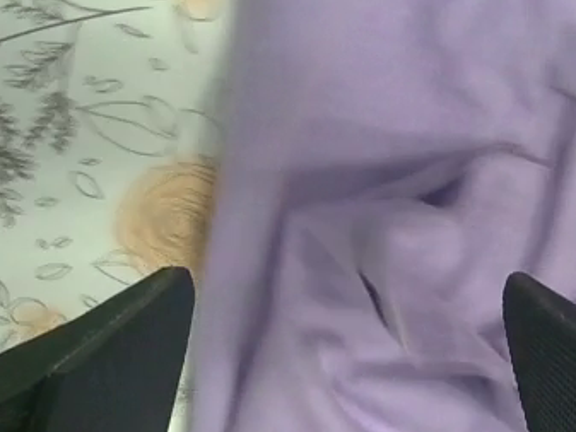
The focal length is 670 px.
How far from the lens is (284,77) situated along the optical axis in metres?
0.20

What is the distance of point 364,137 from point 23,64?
103mm

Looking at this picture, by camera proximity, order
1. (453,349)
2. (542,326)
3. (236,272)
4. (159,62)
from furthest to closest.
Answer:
(453,349) > (236,272) > (159,62) > (542,326)

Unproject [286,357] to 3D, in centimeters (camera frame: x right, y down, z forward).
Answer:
(0.0, 4.7, 22.5)

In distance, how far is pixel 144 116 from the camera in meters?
0.20

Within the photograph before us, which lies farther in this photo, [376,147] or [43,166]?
[376,147]

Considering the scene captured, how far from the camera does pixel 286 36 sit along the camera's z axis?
0.657 ft

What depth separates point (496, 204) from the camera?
23.7 cm

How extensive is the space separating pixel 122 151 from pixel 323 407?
110 millimetres

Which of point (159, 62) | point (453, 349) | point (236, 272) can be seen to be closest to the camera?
point (159, 62)

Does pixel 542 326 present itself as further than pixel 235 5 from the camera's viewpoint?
No

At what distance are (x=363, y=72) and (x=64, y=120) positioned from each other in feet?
0.30

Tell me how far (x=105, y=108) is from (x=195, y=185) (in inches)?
1.38

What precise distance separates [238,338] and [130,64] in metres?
0.10

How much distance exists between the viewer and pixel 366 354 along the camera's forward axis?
0.23m

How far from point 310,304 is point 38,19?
116mm

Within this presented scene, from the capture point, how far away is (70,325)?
0.11 metres

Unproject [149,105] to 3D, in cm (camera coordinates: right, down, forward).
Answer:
(-3.9, -3.2, 19.6)

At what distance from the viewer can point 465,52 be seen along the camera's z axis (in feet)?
0.72

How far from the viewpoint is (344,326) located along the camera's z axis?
0.23 metres

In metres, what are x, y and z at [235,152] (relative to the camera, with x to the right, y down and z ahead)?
(-0.016, -0.019, 0.208)

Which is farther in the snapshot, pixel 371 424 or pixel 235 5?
pixel 371 424

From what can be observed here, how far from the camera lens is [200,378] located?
22.8cm
